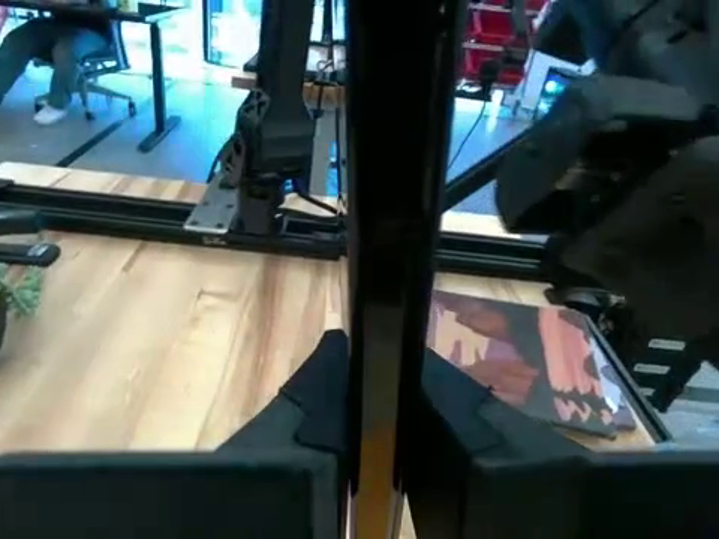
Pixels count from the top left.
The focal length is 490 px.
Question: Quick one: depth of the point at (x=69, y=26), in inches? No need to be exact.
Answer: 116

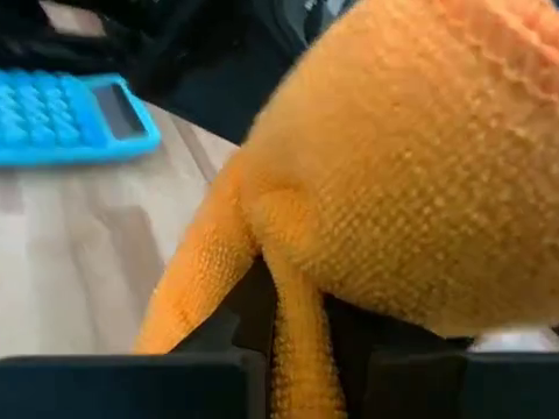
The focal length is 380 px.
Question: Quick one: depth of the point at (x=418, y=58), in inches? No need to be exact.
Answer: 3

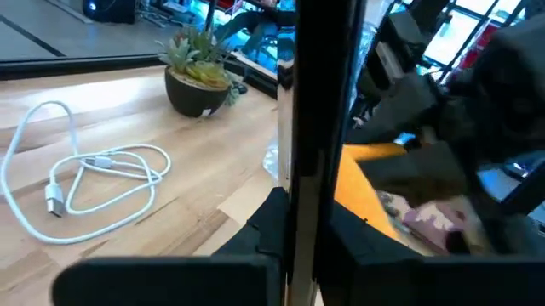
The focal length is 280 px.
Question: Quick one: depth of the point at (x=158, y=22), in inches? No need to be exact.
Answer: 147

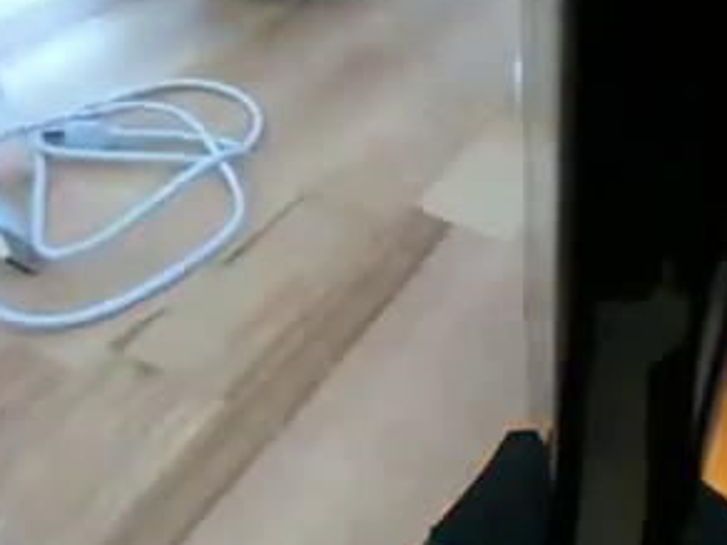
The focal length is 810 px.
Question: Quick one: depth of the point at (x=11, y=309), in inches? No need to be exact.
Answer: 11

